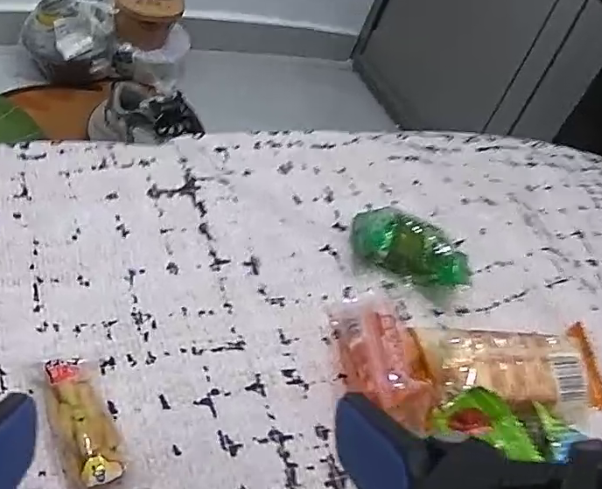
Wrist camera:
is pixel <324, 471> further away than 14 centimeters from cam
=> Yes.
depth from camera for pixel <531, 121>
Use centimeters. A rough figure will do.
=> 114 centimeters.
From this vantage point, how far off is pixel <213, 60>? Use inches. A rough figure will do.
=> 53 inches.
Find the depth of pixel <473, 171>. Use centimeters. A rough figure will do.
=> 42 centimeters.
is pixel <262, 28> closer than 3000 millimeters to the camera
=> Yes.
